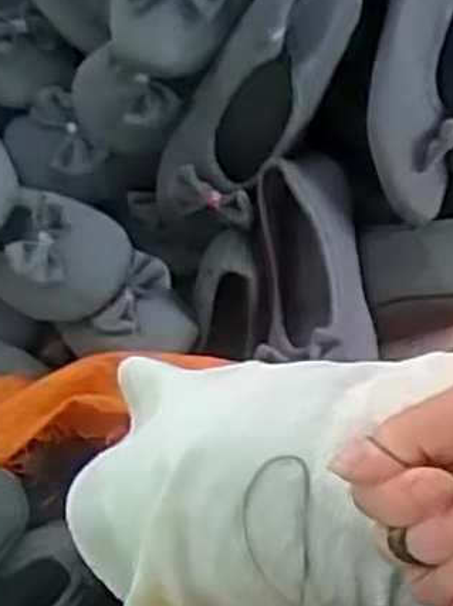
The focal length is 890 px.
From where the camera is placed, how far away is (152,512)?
38.8 cm

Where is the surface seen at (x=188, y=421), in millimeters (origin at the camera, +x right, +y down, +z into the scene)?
(-17, 54, 401)

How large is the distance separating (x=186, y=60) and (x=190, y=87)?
0.027 m

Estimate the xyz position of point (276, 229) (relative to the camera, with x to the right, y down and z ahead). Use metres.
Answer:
(0.039, -0.055, 0.724)

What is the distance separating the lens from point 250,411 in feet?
1.311

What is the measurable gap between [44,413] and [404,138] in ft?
1.091

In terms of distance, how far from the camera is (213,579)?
0.389 m

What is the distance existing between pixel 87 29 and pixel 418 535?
0.644 meters

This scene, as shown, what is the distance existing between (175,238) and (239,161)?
0.113 metres

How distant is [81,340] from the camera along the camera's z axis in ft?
2.436

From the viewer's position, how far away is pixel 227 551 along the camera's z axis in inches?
15.07

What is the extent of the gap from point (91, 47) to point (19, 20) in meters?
0.065

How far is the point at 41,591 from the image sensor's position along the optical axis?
24.24 inches

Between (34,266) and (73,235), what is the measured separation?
0.131 ft

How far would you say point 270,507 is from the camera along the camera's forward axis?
1.239 ft

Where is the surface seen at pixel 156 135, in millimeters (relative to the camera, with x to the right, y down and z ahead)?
(-57, -132, 763)

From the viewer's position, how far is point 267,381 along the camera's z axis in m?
0.416

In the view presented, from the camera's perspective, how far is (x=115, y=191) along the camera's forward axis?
80.4 centimetres
